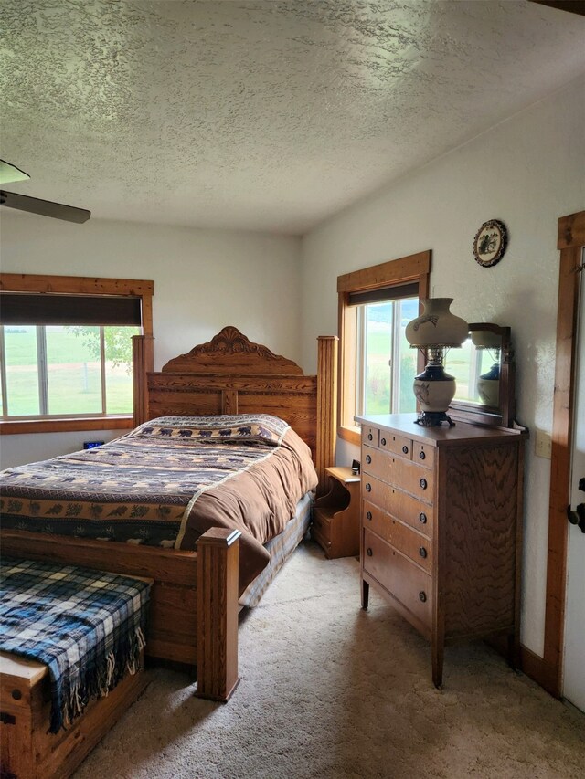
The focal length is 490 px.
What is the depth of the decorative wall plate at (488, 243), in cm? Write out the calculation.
Edges: (490, 219), (489, 268)
Physical size ≈ 23.7 cm
Apparent size = sqrt((490 - 489)^2 + (268 - 219)^2) = 49 px
Depth = focal length * physical size / apparent size = 490 * 23.7 / 49 = 237.0 cm
